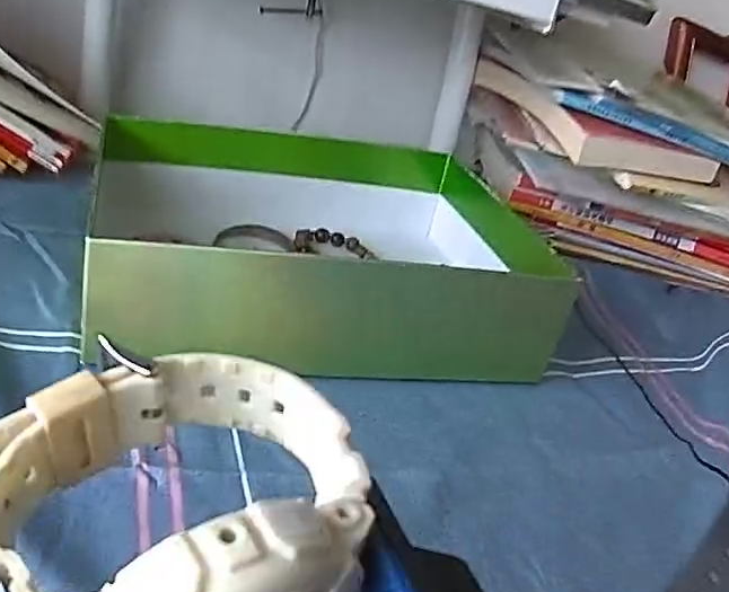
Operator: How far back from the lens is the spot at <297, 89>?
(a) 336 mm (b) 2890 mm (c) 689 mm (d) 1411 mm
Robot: c
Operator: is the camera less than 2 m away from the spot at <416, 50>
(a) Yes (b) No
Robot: a
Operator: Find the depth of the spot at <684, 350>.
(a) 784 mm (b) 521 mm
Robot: b
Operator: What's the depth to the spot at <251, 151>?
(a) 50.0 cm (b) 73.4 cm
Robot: a
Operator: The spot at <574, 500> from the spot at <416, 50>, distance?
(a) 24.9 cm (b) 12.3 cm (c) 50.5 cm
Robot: c
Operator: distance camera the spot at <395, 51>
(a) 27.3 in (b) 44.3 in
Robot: a
